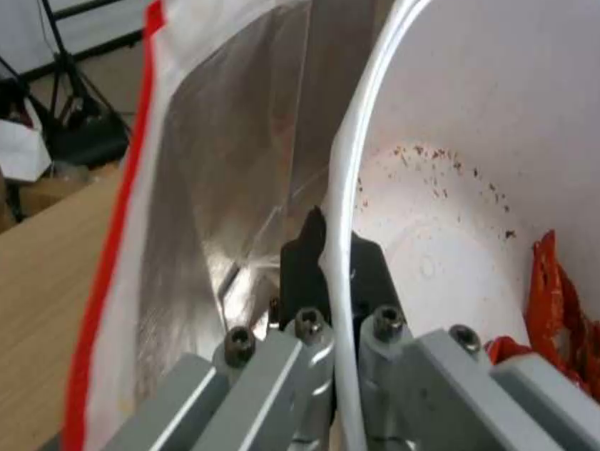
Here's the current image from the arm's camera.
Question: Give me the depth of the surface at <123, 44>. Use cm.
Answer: Somewhere near 251.7 cm.

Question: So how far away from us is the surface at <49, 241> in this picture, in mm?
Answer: Roughly 447 mm.

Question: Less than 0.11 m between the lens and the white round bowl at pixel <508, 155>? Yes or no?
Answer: no

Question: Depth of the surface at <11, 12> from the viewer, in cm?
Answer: I'd estimate 202.3 cm.

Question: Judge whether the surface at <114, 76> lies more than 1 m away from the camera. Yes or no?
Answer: yes

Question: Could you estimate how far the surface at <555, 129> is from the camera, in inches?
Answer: 8.5 in or so.

